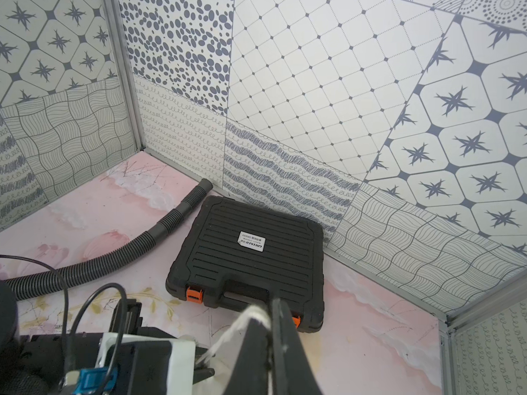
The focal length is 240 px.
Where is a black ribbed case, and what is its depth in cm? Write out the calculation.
Position in the image: (239, 275)
Edge pixels: (183, 242), (323, 280)
Apparent span = sqrt((323 - 183)**2 + (280 - 242)**2) = 145 px
Real span ~ 36.1 cm
Depth = focal length * real span / apparent span = 240 * 36.1 / 145 = 59.8 cm
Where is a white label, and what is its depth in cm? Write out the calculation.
Position in the image: (249, 240)
Edge pixels: (238, 237), (264, 245)
Apparent span = sqrt((264 - 238)**2 + (245 - 237)**2) = 27 px
Real span ~ 7.0 cm
Depth = focal length * real span / apparent span = 240 * 7.0 / 27 = 62.2 cm
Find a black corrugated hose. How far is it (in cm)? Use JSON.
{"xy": [32, 285], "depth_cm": 49.9}
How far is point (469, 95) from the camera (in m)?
0.417
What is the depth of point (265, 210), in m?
0.717
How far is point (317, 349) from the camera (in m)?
0.551
